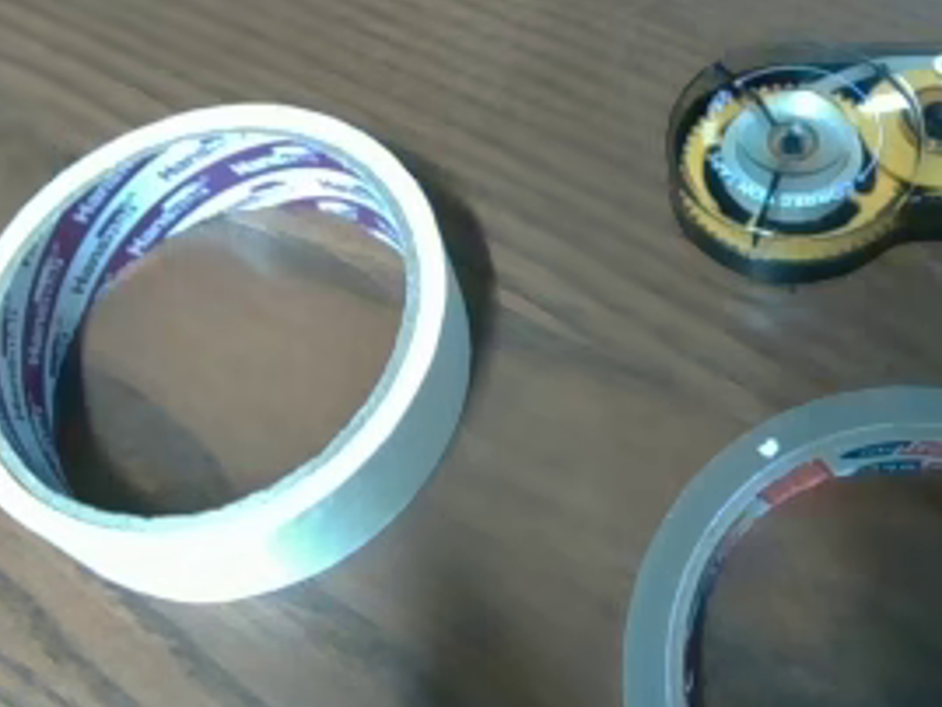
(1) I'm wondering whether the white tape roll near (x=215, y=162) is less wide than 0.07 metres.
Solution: no
